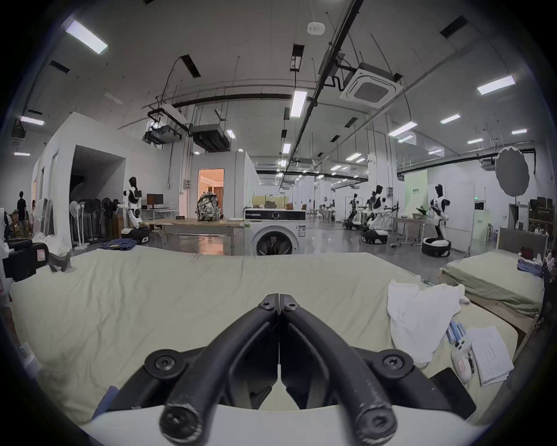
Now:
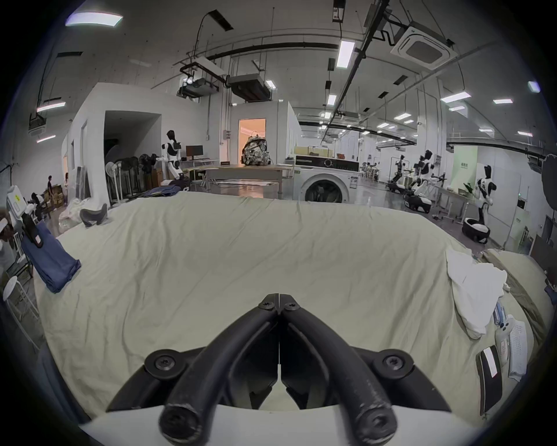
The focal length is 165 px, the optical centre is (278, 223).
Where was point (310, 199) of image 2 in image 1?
[262, 250]
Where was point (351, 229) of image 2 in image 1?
[289, 281]
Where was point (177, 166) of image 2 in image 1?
[137, 215]
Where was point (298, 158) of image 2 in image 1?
[247, 212]
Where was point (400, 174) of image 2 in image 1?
[354, 212]
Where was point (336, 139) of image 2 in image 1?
[294, 184]
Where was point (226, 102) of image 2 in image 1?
[187, 151]
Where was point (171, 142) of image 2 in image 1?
[132, 189]
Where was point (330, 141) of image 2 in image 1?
[287, 187]
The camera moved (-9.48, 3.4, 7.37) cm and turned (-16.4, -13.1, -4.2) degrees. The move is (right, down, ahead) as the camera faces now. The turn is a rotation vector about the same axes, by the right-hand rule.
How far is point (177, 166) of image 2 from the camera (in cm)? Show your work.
Same point in image 1: (137, 215)
Lens distortion: too large to triangulate
Depth ≈ 328.3 cm
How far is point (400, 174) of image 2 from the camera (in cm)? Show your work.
Same point in image 1: (354, 212)
Lens distortion: too large to triangulate
Depth ≈ 510.7 cm
